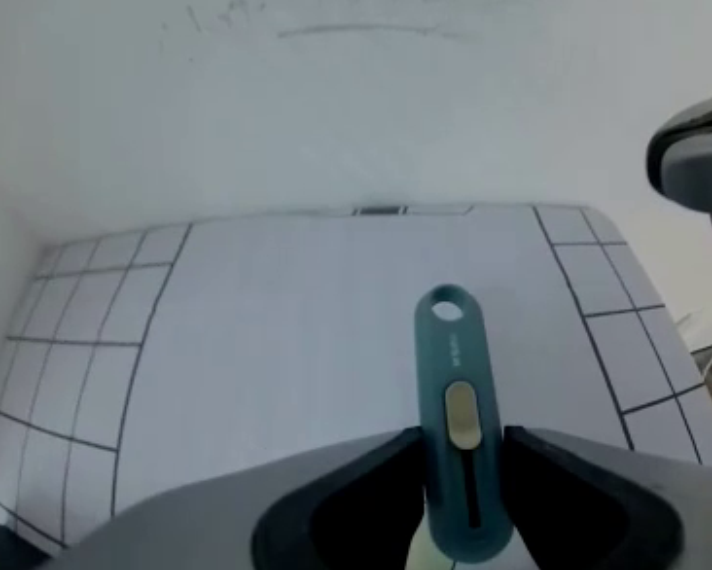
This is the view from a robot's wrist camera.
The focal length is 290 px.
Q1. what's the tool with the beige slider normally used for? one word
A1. Cutting

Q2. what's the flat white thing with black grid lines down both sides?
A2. It looks like a white board or work surface with grids drawn along its left and right sides.

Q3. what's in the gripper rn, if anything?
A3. a teal utility knife

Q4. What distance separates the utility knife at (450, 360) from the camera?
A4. 3.7 inches.

